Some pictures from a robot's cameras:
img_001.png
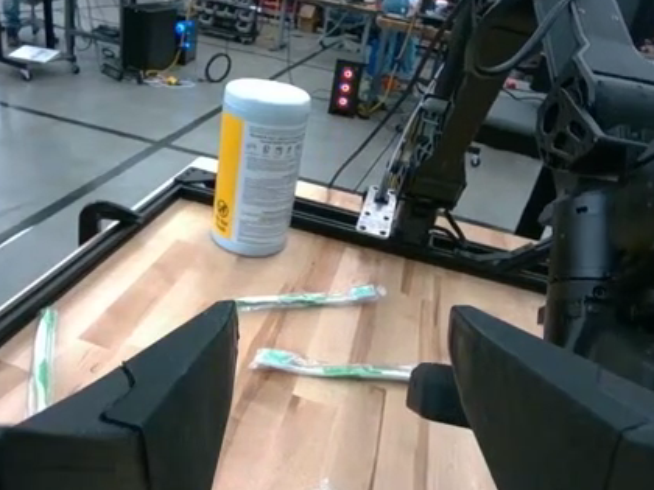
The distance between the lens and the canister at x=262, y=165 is 0.61 m.
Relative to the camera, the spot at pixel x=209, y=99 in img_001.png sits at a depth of 4.21 m.
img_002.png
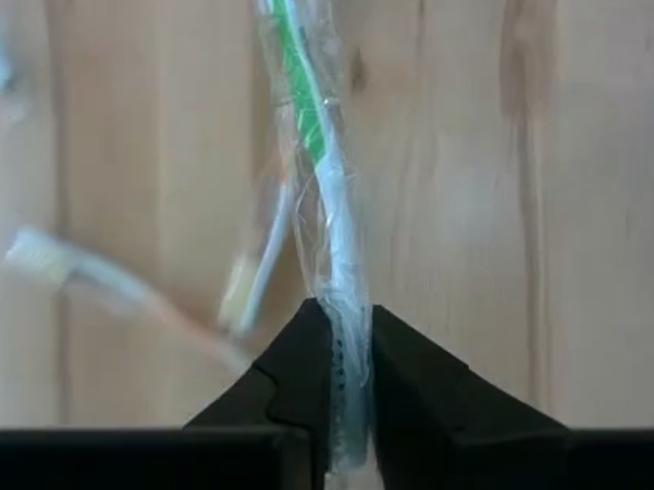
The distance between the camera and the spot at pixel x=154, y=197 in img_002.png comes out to 0.23 m.
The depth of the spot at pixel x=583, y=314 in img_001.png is 0.26 m.
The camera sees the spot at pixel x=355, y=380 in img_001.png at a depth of 0.51 m.
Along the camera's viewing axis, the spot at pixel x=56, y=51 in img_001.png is 4.03 m out.
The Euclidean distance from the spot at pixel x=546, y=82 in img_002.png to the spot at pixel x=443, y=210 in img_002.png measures 0.07 m.
